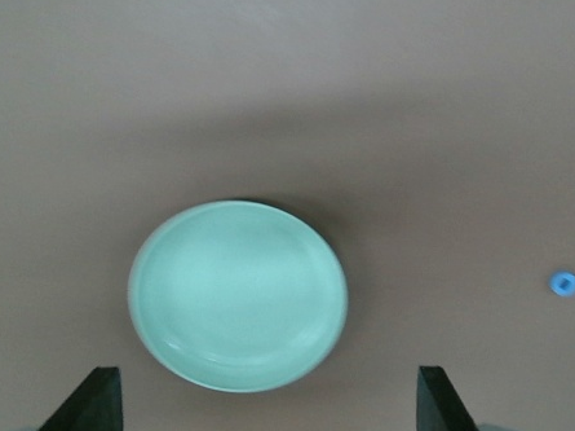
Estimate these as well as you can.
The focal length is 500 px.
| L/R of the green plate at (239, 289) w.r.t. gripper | Left |
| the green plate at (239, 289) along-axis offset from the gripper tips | 13 inches |
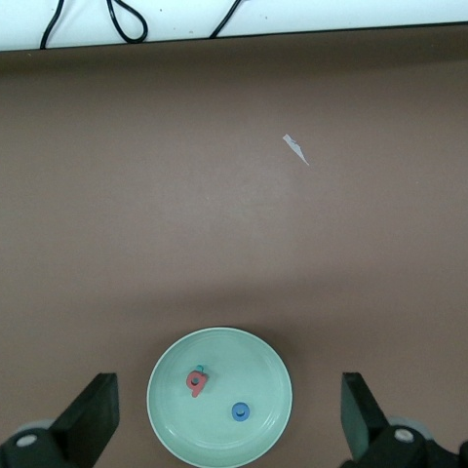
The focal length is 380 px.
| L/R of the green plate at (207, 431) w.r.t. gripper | Left |
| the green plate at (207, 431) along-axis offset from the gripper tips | 14 inches |
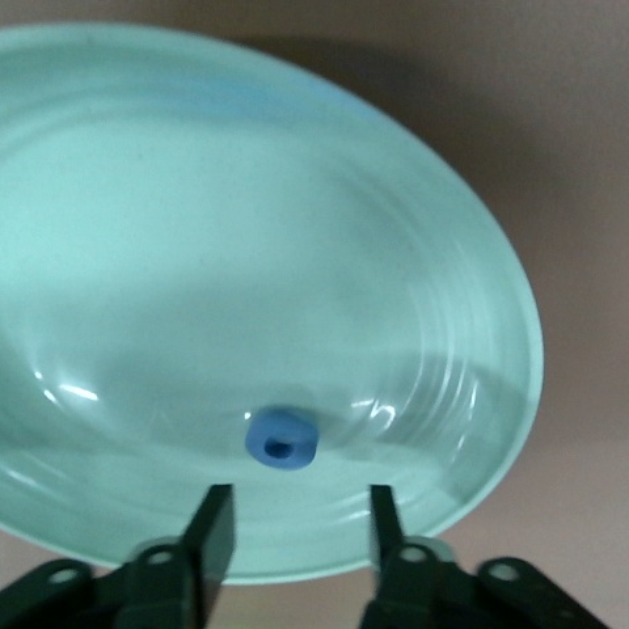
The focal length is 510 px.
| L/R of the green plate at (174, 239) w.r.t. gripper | Left |
